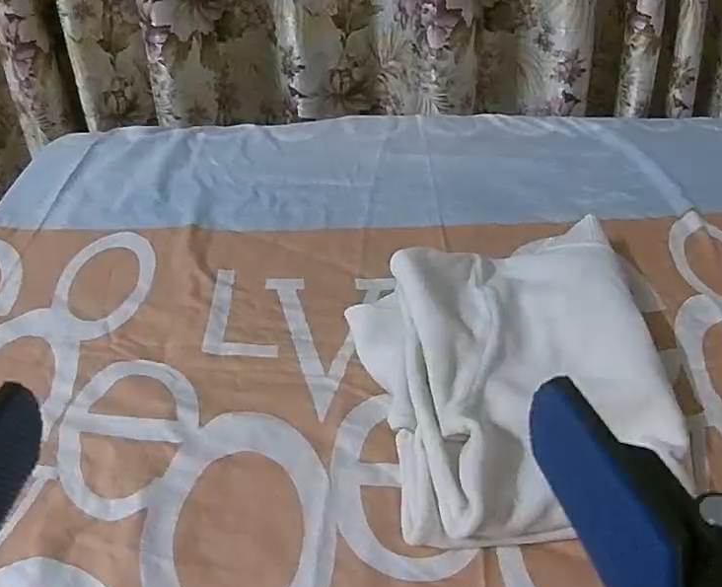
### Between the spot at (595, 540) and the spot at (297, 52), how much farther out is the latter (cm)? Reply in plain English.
Roughly 79.8 cm farther from the camera.

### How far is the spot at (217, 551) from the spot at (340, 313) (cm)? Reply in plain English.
23.1 cm or so.

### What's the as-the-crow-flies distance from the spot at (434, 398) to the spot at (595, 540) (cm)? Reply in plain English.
approx 29.5 cm

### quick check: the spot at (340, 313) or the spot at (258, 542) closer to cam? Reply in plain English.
Looks like the spot at (258, 542).

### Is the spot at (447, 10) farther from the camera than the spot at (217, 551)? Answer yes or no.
yes

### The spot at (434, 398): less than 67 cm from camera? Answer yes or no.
yes

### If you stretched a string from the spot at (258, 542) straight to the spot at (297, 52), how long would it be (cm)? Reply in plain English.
About 75.6 cm, straight-line.

